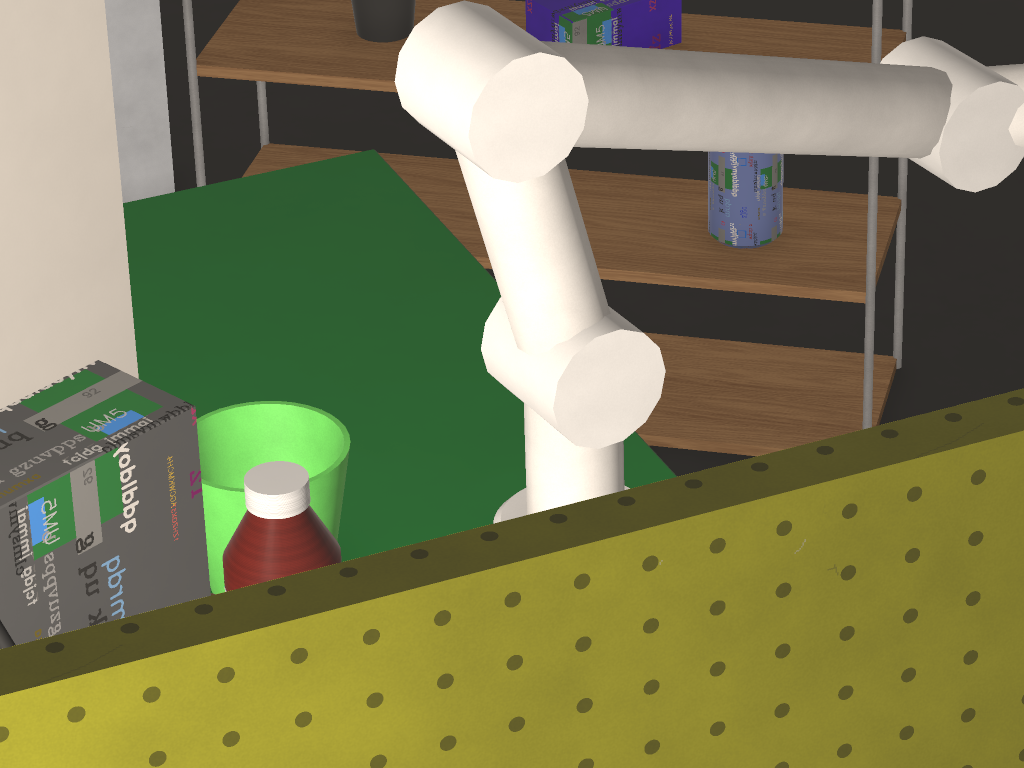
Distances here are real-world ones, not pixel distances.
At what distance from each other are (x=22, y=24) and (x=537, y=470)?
0.347 meters

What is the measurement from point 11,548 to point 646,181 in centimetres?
220.3

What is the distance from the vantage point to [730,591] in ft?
3.257

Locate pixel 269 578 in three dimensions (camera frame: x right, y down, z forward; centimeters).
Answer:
(-11.1, 8.9, 168.4)

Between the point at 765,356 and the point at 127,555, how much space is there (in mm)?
2200

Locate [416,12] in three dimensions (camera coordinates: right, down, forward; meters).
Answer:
(-0.095, -0.370, 3.653)

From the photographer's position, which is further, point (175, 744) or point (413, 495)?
point (413, 495)

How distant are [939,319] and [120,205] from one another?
220.5 centimetres

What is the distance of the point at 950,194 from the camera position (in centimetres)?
410.5

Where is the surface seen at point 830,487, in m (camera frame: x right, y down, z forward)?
(0.086, 0.028, 0.990)

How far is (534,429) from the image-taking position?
5.910 feet

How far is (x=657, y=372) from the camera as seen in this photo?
1.783m

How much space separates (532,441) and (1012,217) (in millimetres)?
2322

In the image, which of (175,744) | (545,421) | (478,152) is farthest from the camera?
(545,421)

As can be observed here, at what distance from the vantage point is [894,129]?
191.6cm

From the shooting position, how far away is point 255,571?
1.685m

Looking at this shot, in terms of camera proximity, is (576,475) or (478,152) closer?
(478,152)

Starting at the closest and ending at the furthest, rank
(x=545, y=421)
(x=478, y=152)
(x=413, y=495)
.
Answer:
1. (x=478, y=152)
2. (x=545, y=421)
3. (x=413, y=495)

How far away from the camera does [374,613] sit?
947mm

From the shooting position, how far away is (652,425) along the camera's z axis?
3.662 meters

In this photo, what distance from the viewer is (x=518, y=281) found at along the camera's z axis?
174.2 cm

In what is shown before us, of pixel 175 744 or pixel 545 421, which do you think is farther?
pixel 545 421

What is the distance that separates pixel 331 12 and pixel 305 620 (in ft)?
9.043
